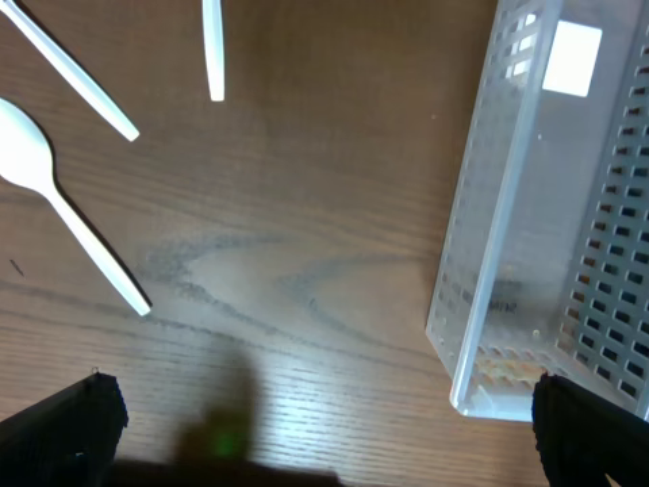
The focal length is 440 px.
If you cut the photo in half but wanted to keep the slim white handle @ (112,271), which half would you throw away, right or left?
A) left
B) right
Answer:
B)
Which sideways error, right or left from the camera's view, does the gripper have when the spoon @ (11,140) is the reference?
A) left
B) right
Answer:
B)
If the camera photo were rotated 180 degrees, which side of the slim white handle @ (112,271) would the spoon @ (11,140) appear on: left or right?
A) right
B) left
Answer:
A)
